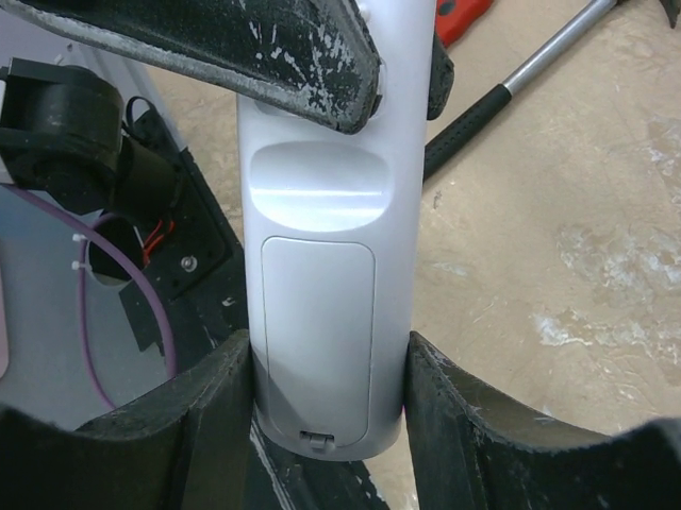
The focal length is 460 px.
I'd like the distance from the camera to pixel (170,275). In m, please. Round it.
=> Maybe 0.39 m.
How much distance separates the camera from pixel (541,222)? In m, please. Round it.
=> Estimated at 0.29 m.
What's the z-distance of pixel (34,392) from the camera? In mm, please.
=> Depth: 428 mm.
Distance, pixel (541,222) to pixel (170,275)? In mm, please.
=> Estimated: 290 mm.
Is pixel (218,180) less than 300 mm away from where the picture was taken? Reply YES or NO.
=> NO
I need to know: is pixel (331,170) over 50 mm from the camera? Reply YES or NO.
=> YES
